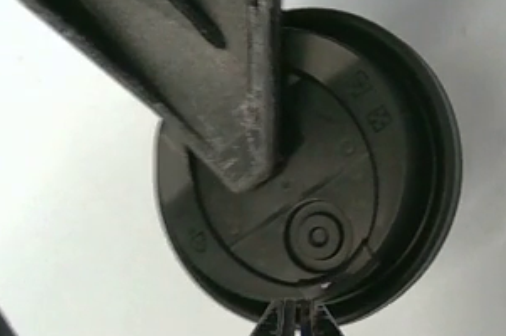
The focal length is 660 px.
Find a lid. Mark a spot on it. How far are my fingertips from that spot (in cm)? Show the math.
Where the fingertips would meet: at (296, 315), depth: about 14.9 cm
Lid: at (337, 195), depth: about 16.4 cm
Ahead = object depth - fingertip depth = 16.4 - 14.9 = 1.5 cm
Right of the fingertips: about 1.0 cm
Down from the fingertips: about -2.8 cm
Straight-line distance = sqrt(ahead^2 + right^2 + down^2) = sqrt(1.5^2 + 1.0^2 + (-2.8)^2) = 3.3 cm
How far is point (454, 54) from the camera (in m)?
0.251
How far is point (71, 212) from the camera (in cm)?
31.8
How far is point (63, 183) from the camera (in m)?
0.319
